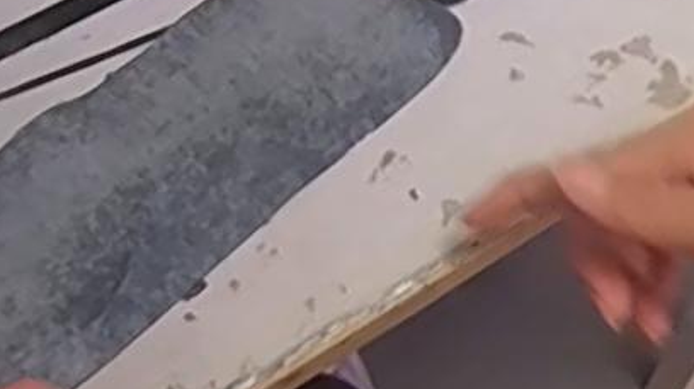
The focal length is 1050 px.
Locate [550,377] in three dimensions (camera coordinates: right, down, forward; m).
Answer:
(0.216, 0.195, 1.111)

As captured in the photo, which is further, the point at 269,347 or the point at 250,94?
the point at 250,94

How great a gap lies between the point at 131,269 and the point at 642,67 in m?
0.213

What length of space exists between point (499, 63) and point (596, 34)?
0.042 meters

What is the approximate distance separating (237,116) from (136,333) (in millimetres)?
95

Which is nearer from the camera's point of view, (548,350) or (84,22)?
(84,22)

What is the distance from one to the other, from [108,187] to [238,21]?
3.56 inches

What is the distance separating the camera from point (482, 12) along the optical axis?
435 mm

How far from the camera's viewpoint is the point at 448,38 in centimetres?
43.0

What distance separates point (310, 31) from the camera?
0.437 meters

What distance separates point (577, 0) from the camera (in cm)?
43.3

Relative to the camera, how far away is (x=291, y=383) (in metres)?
0.373

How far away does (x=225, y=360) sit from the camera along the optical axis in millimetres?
370

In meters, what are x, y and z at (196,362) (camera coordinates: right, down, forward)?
(-0.052, 0.058, 0.371)

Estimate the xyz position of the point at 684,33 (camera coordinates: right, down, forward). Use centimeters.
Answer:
(13.8, -6.6, 42.1)

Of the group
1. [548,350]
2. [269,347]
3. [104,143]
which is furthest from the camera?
[548,350]

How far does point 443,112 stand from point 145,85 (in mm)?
121

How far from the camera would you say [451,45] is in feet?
1.405

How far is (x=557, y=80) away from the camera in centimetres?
41.5

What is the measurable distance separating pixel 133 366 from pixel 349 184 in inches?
4.02

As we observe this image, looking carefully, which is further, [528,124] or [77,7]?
[77,7]

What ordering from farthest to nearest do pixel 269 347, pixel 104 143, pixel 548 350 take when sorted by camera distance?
pixel 548 350 > pixel 104 143 > pixel 269 347

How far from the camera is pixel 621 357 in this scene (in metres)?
1.093
